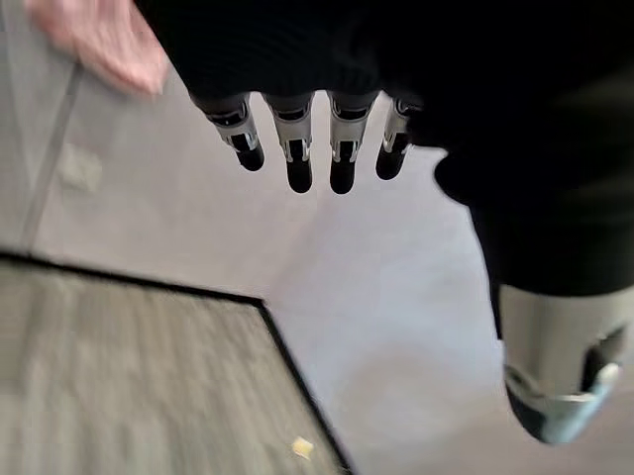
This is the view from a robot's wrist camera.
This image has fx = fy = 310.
(1) Is the surface at (x=335, y=455) in excess of 2000 mm from the lens? (Y/N)
Solution: N
(2) Tell me the distance from the viewpoint to the surface at (x=25, y=280).
Solution: about 781 mm
(3) Would you say the surface at (x=204, y=188) or the surface at (x=173, y=74) is farther from the camera?
Solution: the surface at (x=204, y=188)
(4) What is the distance between the camera and the surface at (x=90, y=241)?
Solution: about 866 mm
(5) From the camera, how far is the surface at (x=148, y=417)?
Solution: about 717 mm
(6) distance camera the surface at (x=132, y=74)
Solution: about 655 mm
